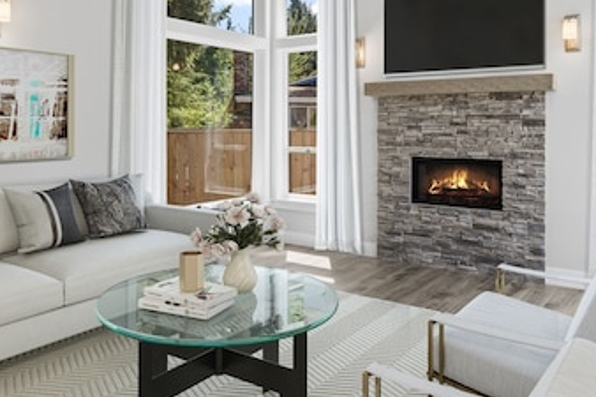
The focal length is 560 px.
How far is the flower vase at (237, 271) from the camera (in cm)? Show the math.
Endpoints: (240, 249), (240, 293)
Physical span: about 21.3 cm
Apparent span = 293 - 249 = 44 px
Distance from the camera = focal length * physical span / apparent span = 560 * 21.3 / 44 = 271.1 cm
